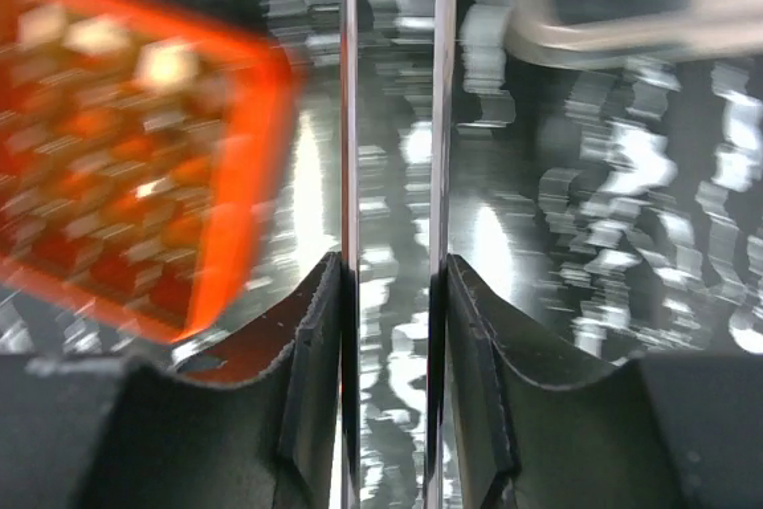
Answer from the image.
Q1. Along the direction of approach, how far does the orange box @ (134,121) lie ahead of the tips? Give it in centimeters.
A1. 16.8 cm.

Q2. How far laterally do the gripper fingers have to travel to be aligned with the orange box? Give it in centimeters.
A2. Left by 16.7 cm.

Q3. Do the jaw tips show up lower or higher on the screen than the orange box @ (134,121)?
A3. Lower.

